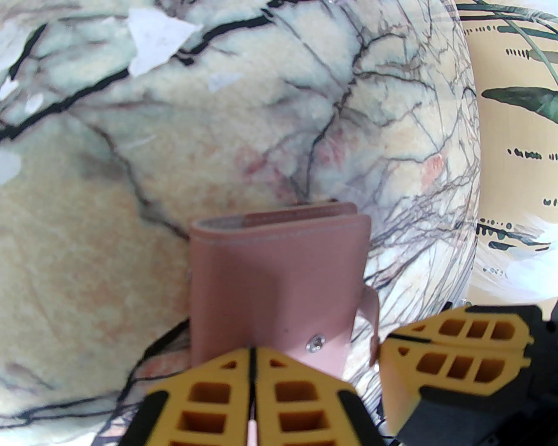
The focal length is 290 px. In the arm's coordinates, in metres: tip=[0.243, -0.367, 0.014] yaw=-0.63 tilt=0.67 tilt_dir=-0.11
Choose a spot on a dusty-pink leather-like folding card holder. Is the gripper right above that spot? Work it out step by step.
Dusty-pink leather-like folding card holder: pixel (277, 278)
Where the gripper would land: (225, 337)
Offset right in the picture: about 0.009 m
Offset up in the picture: about 0.027 m
Picture right, in the arm's axes = (cos(yaw), sin(yaw)) = (cos(-0.63), sin(-0.63)) = (0.808, -0.589)
Picture up, in the arm's axes = (-sin(yaw), cos(yaw)) = (0.589, 0.808)
Move = offset right * picture right + offset up * picture up = 0.009 * (0.808, -0.589) + 0.027 * (0.589, 0.808) = (0.023, 0.017) m
Goal = tip + move = (0.243, -0.367) + (0.023, 0.017) = (0.266, -0.350) m
Length of the move = sqrt(0.023^2 + 0.017^2) = 0.029 m
Lined up (within 0.02 m)? 0.029 >= 0.02, so no
